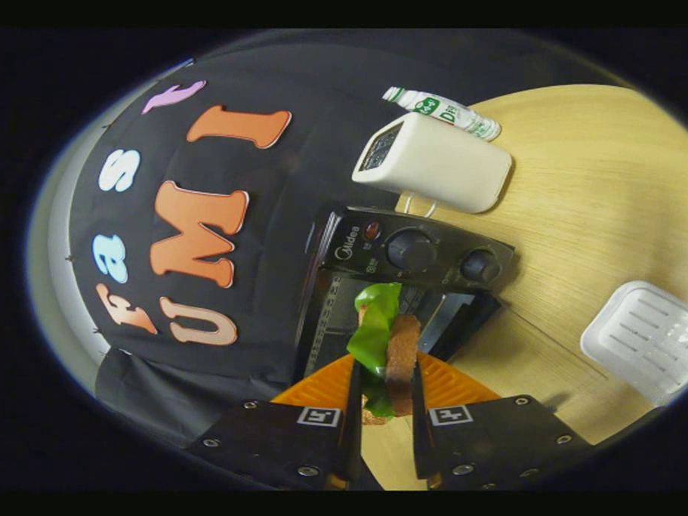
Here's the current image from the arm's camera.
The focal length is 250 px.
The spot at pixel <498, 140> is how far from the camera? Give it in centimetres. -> It's roughly 28.7 cm from the lens.
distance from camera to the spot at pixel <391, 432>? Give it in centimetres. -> Estimated at 32.4 cm.
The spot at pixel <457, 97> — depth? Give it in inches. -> 18.2 in, roughly.
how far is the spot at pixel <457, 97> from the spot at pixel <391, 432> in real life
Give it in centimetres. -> Straight line: 87.6 cm.
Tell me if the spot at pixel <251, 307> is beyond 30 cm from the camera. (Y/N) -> Y
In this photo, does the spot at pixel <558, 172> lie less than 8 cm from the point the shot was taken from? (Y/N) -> N
